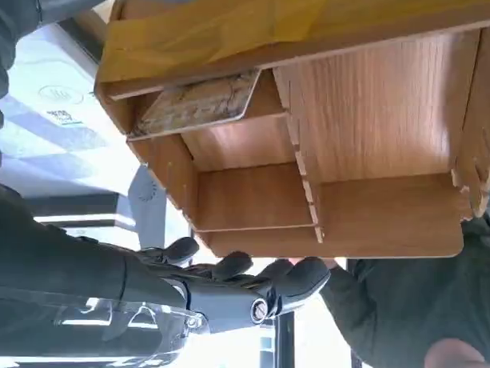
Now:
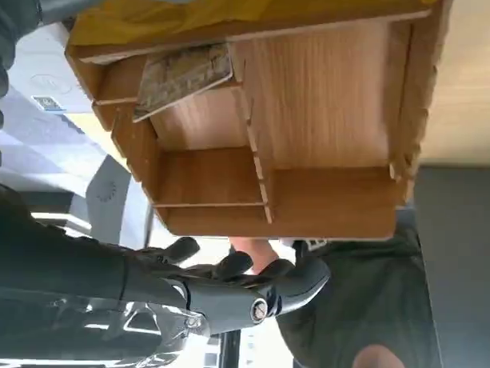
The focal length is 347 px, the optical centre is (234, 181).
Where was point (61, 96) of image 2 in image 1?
[74, 107]
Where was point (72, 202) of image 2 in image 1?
[118, 203]
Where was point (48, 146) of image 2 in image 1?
[89, 152]
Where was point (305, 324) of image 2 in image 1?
[366, 320]
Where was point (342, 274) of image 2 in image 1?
[403, 264]
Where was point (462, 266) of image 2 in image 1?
out of view
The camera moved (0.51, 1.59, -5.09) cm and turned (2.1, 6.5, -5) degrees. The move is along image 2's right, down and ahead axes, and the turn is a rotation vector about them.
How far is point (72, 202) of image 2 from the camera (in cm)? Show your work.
In image 1: (118, 203)
Lens distortion: small
Without the rotation = (118, 203) rotated by (-2.1, -6.5, 5) degrees = (70, 205)
Parallax in y = 205 - 202 = 3 px, too small to triangulate
Depth by eye ≈ 325.4 cm
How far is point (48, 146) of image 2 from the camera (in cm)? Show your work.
In image 1: (89, 152)
Lens distortion: small
Without the rotation = (89, 152) rotated by (-2.1, -6.5, 5) degrees = (44, 149)
Parallax in x = 44 - 48 = -4 px, too small to triangulate
Depth by eye ≈ 235.1 cm
